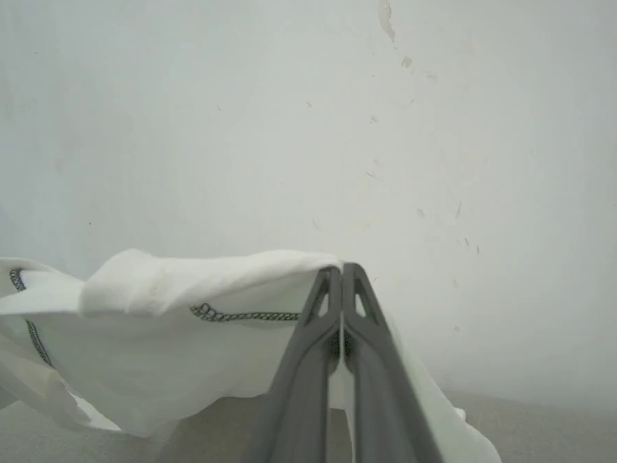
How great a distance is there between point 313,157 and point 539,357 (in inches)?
21.45

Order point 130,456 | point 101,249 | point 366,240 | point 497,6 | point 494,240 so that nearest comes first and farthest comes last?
point 130,456 → point 497,6 → point 494,240 → point 366,240 → point 101,249

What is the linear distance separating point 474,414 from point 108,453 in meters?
0.418

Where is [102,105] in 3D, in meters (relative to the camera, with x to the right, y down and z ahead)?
(-0.467, -0.287, 0.819)

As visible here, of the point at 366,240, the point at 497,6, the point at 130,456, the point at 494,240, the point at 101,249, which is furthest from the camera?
the point at 101,249

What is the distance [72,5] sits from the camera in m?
0.776

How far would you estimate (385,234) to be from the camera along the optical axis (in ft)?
2.040

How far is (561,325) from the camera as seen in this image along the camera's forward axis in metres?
0.536

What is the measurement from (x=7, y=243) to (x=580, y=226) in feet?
4.993

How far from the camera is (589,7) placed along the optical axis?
1.328 ft

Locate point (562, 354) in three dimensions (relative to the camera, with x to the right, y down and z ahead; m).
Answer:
(0.442, 0.216, 0.548)

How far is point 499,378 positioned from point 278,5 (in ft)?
2.563

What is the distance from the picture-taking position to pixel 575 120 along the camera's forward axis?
1.473 feet

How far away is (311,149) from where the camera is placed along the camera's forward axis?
2.085 feet

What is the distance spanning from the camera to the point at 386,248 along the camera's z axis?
24.76 inches

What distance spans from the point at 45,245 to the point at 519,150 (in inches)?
48.73

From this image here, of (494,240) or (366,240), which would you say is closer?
(494,240)

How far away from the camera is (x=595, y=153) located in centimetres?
45.0

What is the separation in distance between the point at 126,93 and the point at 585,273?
0.955m

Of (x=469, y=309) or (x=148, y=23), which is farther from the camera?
(x=148, y=23)

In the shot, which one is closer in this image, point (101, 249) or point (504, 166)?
point (504, 166)

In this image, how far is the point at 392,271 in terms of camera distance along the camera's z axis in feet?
2.091

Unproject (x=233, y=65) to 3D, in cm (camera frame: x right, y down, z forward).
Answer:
(-14.0, -31.1, 65.6)
